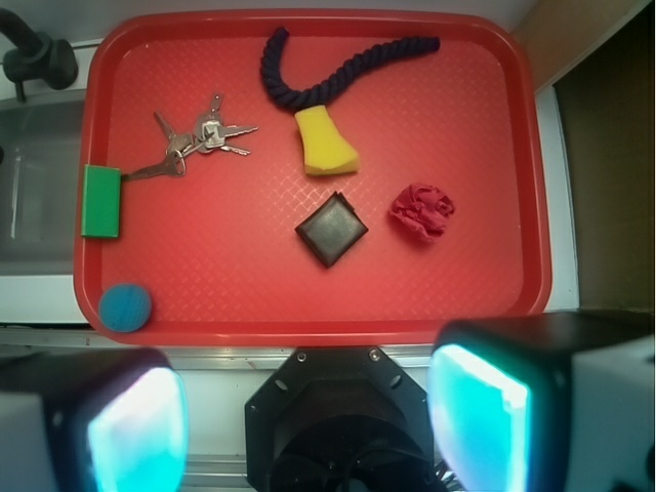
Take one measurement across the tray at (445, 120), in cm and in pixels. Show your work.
True size: about 35.5 cm
Edges: (153, 178), (542, 178)
Size in pixels = 542 - 153 = 389 px
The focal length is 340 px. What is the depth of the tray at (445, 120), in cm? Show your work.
Distance = focal length * true size / size in pixels = 340 * 35.5 / 389 = 31.0 cm
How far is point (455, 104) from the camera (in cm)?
31.5
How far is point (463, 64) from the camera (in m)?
0.319
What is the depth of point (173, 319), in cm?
29.3
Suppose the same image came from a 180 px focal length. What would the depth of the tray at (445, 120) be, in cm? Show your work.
Distance = focal length * true size / size in pixels = 180 * 35.5 / 389 = 16.4 cm
